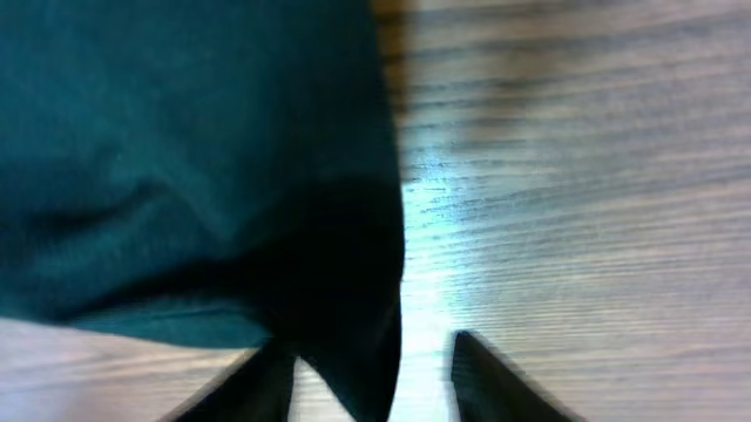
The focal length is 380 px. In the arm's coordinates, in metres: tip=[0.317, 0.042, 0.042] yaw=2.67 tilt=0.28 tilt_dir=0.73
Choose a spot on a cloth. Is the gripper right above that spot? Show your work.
Cloth: pixel (176, 152)
Going straight down, the gripper lands at: (386, 227)
Gap right in the picture ~ -0.064 m
Gap up in the picture ~ 0.027 m
Picture right, in the arm's axes = (cos(yaw), sin(yaw)) = (cos(2.67), sin(2.67)) = (-0.891, 0.454)
Picture up, in the arm's axes = (-sin(yaw), cos(yaw)) = (-0.454, -0.891)
Move = gap right * picture right + gap up * picture up = -0.064 * (-0.891, 0.454) + 0.027 * (-0.454, -0.891) = (0.045, -0.053) m
Goal = tip + move = (0.317, 0.042) + (0.045, -0.053) = (0.362, -0.011) m
Length of the move = sqrt(0.045**2 + (-0.053)**2) = 0.070 m
Lined up (within 0.02 m)? 0.070 >= 0.02, so no
